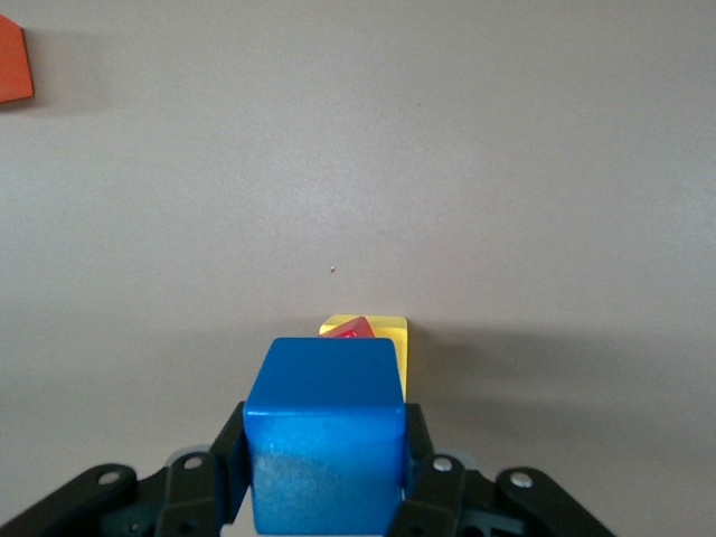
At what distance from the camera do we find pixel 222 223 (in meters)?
0.293

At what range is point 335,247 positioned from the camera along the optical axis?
0.287m

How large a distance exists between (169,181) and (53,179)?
8.7 centimetres

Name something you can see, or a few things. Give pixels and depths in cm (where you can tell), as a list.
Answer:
- red block [355, 329]
- yellow block [393, 326]: 25.7 cm
- blue block [324, 397]: 14.3 cm

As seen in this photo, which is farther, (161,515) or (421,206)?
(421,206)

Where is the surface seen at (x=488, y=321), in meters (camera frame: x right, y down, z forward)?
(0.083, 0.033, 0.280)

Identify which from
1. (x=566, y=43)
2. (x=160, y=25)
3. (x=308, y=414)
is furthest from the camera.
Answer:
(x=160, y=25)

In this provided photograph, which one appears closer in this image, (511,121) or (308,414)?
(308,414)

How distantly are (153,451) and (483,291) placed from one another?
0.833 ft

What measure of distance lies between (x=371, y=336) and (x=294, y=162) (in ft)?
0.433

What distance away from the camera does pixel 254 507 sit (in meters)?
0.142

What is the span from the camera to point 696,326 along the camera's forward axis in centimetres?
27.0

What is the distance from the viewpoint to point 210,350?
0.975 ft

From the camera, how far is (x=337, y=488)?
5.55 inches

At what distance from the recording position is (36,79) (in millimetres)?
302

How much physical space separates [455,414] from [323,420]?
0.563 feet

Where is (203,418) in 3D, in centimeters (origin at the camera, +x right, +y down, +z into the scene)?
(-11.0, 10.3, 29.9)

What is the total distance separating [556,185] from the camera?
0.898 ft
